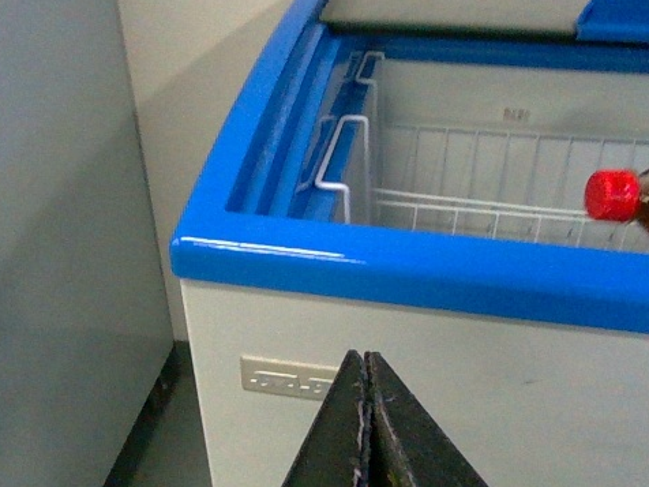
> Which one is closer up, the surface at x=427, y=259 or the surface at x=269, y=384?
The surface at x=427, y=259.
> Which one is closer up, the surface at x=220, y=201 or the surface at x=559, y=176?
The surface at x=220, y=201.
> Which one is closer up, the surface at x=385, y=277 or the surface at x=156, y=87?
The surface at x=385, y=277.
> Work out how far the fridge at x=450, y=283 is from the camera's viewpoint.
The depth is 234 millimetres.
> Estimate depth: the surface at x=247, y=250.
Approximately 248 millimetres.
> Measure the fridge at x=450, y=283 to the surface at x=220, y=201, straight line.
Straight line: 117 millimetres.
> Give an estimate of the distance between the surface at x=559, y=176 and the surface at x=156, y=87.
About 604 millimetres, straight-line.
